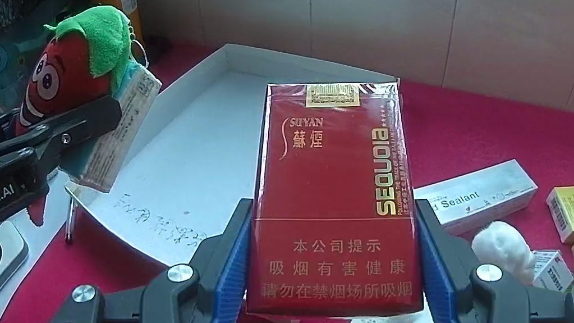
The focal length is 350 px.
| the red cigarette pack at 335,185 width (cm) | 5.1 |
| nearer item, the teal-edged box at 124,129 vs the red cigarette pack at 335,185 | red cigarette pack |
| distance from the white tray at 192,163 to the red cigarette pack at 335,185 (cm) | 28.0 |
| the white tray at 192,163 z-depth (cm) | 34.5 |
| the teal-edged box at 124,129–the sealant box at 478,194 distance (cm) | 27.8 |
